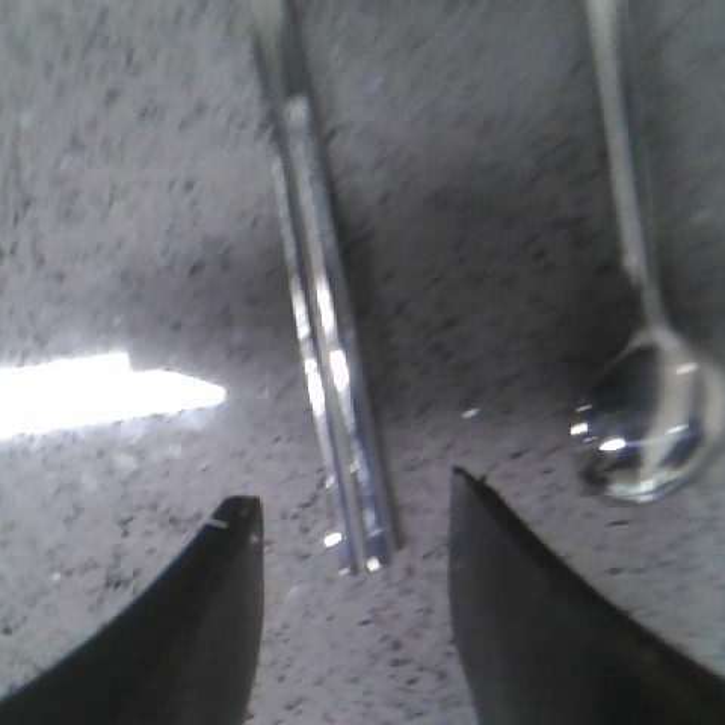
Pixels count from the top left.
Input: Camera frame question: should the TCP go up or down to point at the spoon handle at pixel (613, 82)?
Output: Up from the camera's view.
Input: please estimate depth for the spoon handle at pixel (613, 82)
Give it in meters.
Output: The spoon handle at pixel (613, 82) sits about 0.172 metres away.
Input: Is the target, the spoon handle at pixel (613, 82), left or right of where the fingers are?
Output: Right, as far as I can tell.
